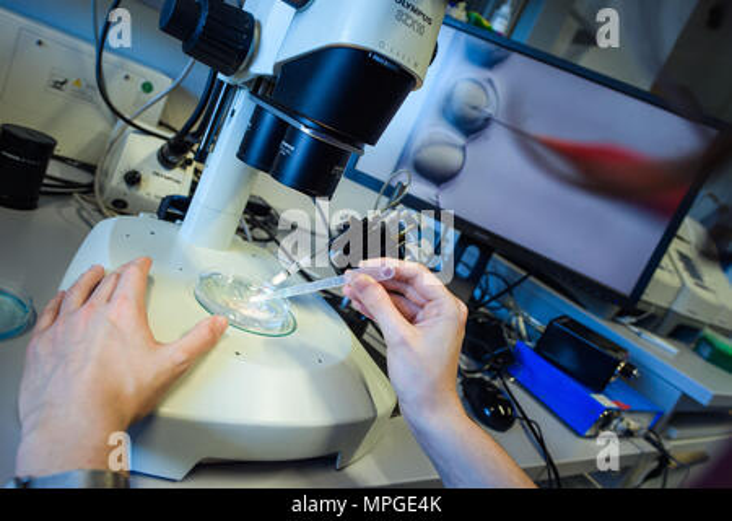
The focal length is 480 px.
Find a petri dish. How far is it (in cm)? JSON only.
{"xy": [243, 305], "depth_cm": 43.5}
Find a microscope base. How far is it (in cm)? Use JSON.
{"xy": [244, 367], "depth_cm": 35.6}
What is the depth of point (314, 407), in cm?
36.7
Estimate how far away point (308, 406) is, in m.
0.364
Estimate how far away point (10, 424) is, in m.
0.334
